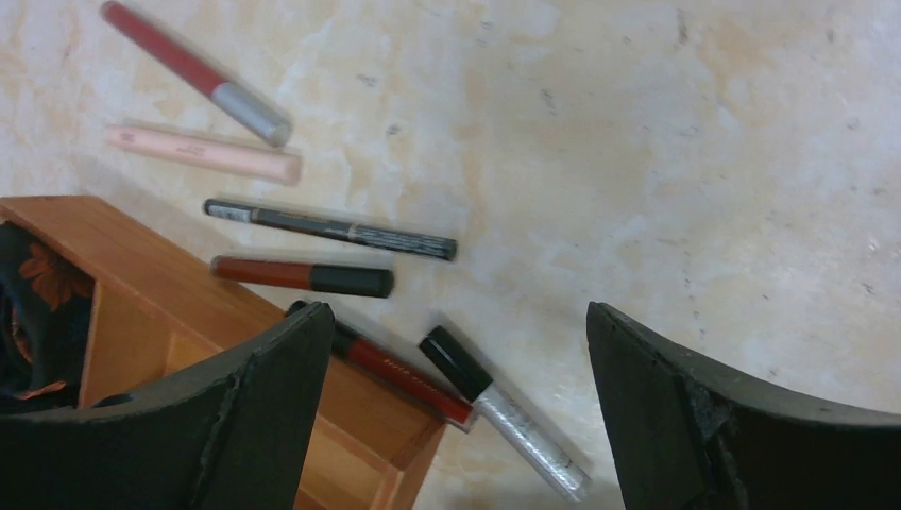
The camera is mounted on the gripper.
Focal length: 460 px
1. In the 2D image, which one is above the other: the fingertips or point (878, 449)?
the fingertips
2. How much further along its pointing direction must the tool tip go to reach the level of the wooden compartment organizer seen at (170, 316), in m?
roughly 0.03 m
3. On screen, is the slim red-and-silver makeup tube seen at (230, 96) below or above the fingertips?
above
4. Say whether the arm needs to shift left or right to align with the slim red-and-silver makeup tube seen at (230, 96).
left
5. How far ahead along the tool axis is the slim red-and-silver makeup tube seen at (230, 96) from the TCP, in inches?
roughly 5 in
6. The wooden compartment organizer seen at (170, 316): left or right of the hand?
left
